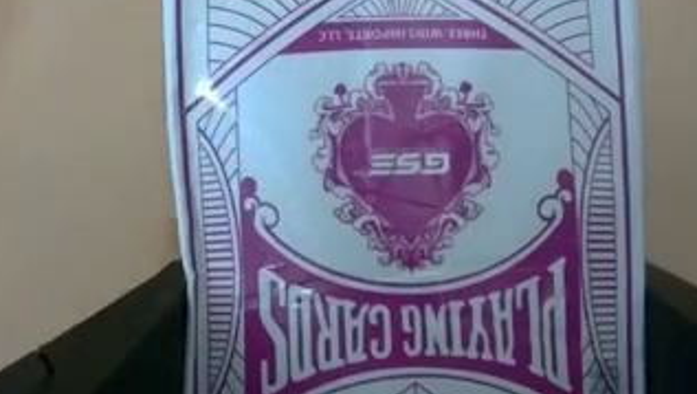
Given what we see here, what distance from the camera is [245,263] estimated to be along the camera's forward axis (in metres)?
0.09

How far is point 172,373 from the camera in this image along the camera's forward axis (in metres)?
0.09

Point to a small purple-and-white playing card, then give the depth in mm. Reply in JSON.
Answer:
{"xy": [403, 203], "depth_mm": 89}

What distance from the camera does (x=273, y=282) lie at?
0.09m

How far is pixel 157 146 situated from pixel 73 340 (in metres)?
0.09

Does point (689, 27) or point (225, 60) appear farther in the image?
point (689, 27)

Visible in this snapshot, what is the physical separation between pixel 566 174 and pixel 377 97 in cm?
2.6

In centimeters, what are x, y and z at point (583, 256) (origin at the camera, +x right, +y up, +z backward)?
(2.9, -0.7, -8.9)

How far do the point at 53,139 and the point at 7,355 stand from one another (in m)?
0.05

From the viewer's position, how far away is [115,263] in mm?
157

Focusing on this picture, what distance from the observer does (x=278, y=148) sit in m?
0.09

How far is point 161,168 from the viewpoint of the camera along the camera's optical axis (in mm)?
159

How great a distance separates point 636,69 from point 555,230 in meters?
0.02

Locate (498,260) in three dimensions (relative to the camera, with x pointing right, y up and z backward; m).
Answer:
(0.018, -0.008, -0.089)

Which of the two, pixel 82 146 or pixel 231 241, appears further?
pixel 82 146

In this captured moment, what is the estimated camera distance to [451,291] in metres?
0.09

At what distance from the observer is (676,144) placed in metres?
0.17
